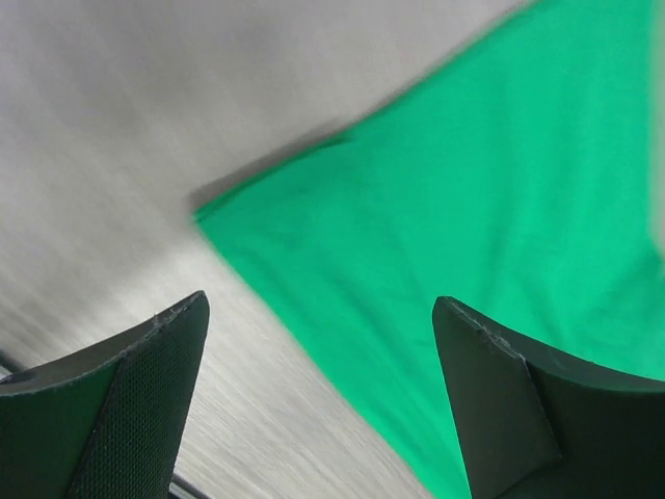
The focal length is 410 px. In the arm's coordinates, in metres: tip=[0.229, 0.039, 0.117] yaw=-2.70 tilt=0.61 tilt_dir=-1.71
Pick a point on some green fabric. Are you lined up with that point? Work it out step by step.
Green fabric: pixel (493, 191)
Where the gripper would land if lowered straight down: (262, 221)
Gap right in the image: about 0.166 m
Gap up in the image: about 0.003 m
Image right, in the arm's axes = (cos(yaw), sin(yaw)) = (cos(-2.70), sin(-2.70)) = (-0.904, -0.427)
Image up, in the arm's axes = (-sin(yaw), cos(yaw)) = (0.427, -0.904)
Move = gap right * image right + gap up * image up = 0.166 * (-0.904, -0.427) + 0.003 * (0.427, -0.904) = (-0.149, -0.074) m
Target = tip + move = (0.229, 0.039) + (-0.149, -0.074) = (0.080, -0.035) m
Length of the move = sqrt((-0.149)^2 + (-0.074)^2) = 0.166 m
Lined up (within 0.02 m)? 0.166 >= 0.02, so no
